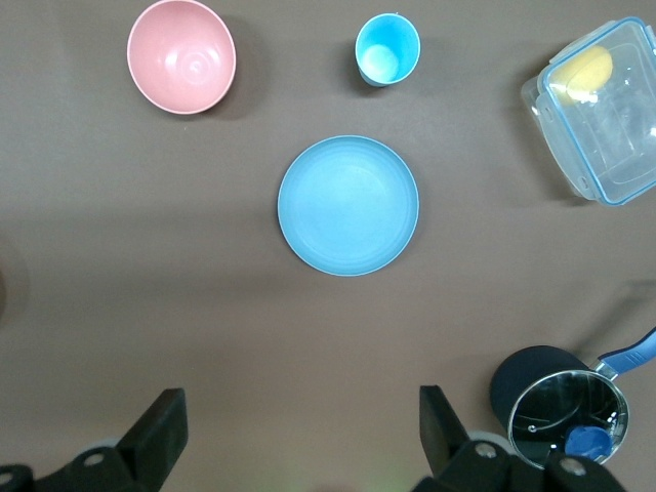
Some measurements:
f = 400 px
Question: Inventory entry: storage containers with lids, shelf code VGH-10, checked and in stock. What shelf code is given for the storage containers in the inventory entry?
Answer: VGH-10

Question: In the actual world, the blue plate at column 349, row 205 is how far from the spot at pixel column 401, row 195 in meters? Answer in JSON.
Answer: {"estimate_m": 0.077}

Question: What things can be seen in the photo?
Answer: There is a bowl, a cup, a plate, a clear lidded container with a yellow item inside, a pot with a glass lid and a handle, and black gripper fingers.

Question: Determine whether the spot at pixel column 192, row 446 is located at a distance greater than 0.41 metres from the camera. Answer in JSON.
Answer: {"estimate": true}

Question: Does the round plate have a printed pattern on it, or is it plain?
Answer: The plate is plain, with no printed pattern.

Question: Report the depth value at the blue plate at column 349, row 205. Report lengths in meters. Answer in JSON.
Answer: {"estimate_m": 0.581}

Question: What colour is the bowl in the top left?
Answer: Pink

